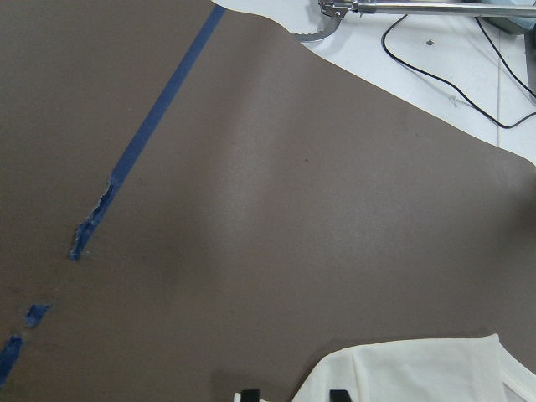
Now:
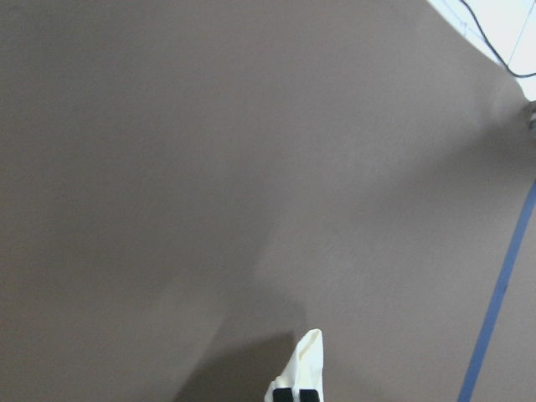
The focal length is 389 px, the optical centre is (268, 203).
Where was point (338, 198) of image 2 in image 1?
[447, 279]
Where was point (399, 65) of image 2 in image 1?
[452, 151]
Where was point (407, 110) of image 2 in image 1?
[470, 187]
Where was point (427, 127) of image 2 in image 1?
[489, 196]
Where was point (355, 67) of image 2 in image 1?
[422, 165]
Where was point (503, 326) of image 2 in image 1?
out of view
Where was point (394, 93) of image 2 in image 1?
[456, 176]
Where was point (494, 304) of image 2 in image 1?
out of view
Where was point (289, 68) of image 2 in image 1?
[377, 183]
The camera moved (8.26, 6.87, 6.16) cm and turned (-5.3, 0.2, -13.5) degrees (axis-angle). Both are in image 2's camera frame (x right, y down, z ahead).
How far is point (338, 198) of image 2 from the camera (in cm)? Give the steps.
In image 1: (447, 279)
Lens distortion: small
With the camera's turn undone = (447, 279) rotated by (5.3, -0.2, 13.5) degrees = (424, 281)
Parallax in x = 424 − 338 = 86 px
Pixels from centre = 424 − 268 = 156 px
Depth = (focal length × move right − pixels from centre × move ahead) ÷ parallax = (389 × 8.26 − 156 × 6.16) ÷ 86 = (3213.14 − 960.96) ÷ 86 = 2252.18 ÷ 86 = 26.2 cm
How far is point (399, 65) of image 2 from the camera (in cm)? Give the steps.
In image 1: (452, 151)
Lens distortion: small
With the camera's turn undone = (452, 151) rotated by (5.3, -0.2, 13.5) degrees = (464, 159)
Parallax in y = 159 − 65 = 94 px
Pixels from centre = 159 − 203 = -44 px
Depth = (focal length × move down − pixels from centre × move ahead) ÷ parallax = (389 × 6.87 − (-44) × 6.16) ÷ 94 = (2672.43 − (-271.04)) ÷ 94 = 2943.47 ÷ 94 = 31.3 cm
